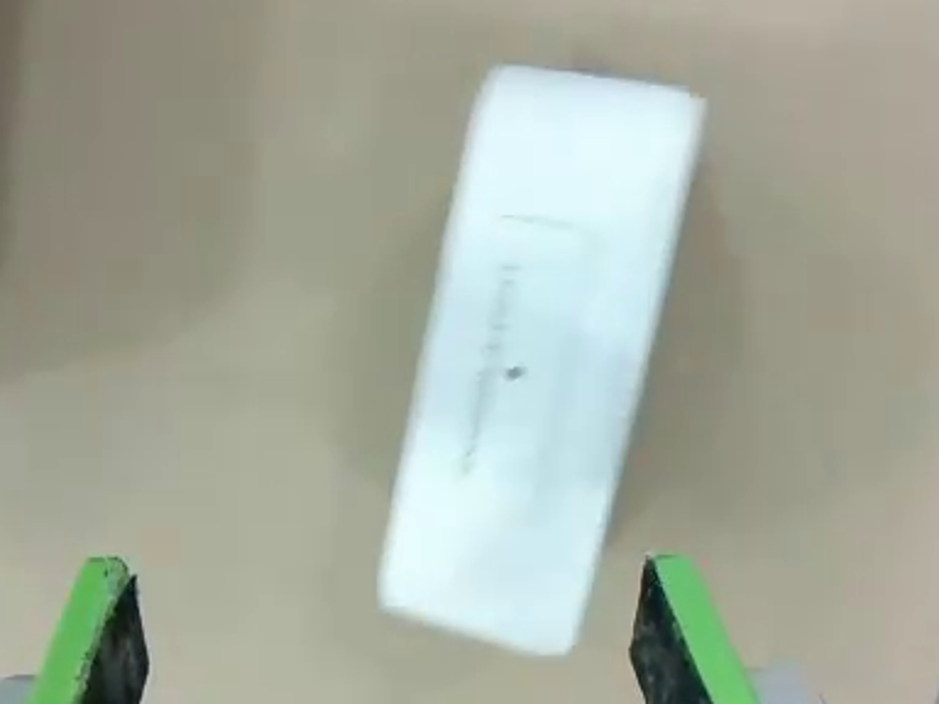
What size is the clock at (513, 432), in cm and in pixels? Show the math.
Actual size ≈ 12.6 cm
Edges: (465, 636), (598, 77)
Apparent size = sqrt((598 - 465)^2 + (636 - 77)^2) = 575 px
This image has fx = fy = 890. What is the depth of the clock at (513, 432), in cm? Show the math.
Depth = focal length * actual size / apparent size = 890 * 12.6 / 575 = 19.5 cm
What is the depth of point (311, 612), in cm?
28.3
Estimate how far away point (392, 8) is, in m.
0.26
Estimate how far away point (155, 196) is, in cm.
28.1
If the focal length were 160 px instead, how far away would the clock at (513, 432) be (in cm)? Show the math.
Depth = focal length * actual size / apparent size = 160 * 12.6 / 575 = 3.5 cm
